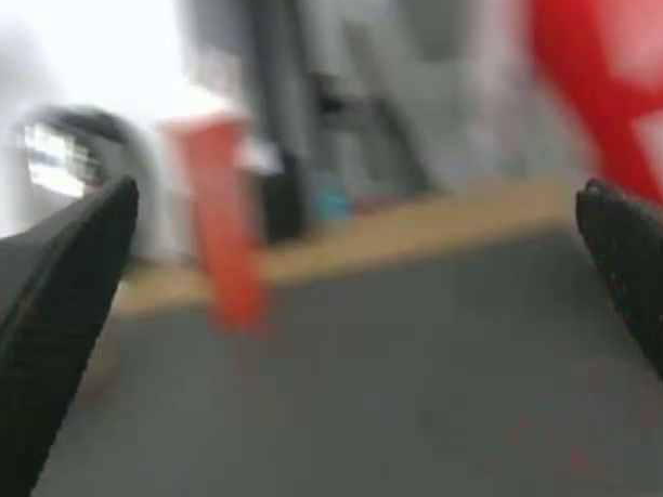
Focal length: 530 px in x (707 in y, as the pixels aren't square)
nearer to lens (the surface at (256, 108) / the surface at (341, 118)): The surface at (256, 108)
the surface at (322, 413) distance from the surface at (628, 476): 201 millimeters
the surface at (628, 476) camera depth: 285 millimeters
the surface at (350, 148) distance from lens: 2058 millimeters
